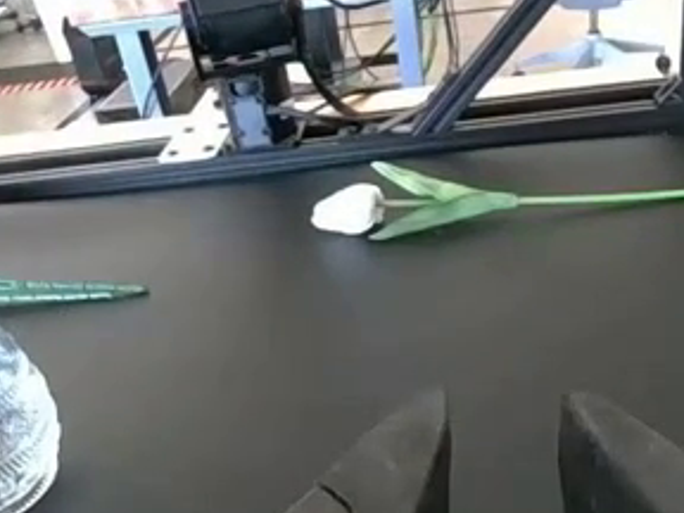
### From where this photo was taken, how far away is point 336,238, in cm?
51.9 cm

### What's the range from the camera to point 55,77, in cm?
439.2 cm

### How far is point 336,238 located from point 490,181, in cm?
12.6 cm

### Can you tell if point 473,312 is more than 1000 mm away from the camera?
No

